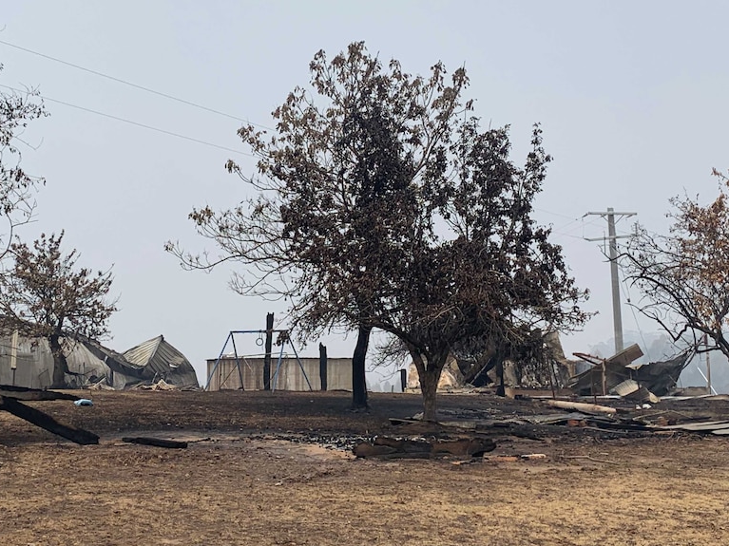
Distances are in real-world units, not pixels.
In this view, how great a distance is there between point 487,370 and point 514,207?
21.0 metres

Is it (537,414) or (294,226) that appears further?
(537,414)

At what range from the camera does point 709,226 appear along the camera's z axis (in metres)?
22.3

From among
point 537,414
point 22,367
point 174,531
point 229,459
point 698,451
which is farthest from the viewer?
point 22,367

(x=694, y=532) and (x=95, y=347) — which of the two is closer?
(x=694, y=532)

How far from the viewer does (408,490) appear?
9.98 m

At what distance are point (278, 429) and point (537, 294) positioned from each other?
23.8 ft

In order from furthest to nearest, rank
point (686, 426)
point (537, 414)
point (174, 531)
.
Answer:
point (537, 414) > point (686, 426) > point (174, 531)

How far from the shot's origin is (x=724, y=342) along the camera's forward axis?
22011mm

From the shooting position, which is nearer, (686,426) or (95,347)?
(686,426)

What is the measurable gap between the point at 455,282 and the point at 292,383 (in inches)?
944

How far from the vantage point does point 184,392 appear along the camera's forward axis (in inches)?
1306

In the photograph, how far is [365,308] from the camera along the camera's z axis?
20.1 meters

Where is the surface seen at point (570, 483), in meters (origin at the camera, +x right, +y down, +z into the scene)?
(2.73, 2.79, 10.70)

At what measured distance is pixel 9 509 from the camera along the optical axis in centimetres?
809

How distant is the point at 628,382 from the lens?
3830cm

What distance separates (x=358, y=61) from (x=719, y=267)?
1151cm

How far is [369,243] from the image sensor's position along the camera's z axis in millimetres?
20068

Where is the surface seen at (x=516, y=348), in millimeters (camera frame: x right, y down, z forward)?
(4014, 2007, 21312)

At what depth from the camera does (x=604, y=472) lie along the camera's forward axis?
12.0 metres

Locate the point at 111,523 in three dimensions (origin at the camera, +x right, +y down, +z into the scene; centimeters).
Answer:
(-237, 236, 751)

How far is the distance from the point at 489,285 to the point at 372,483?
9512 millimetres

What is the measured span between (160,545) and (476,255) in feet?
46.3
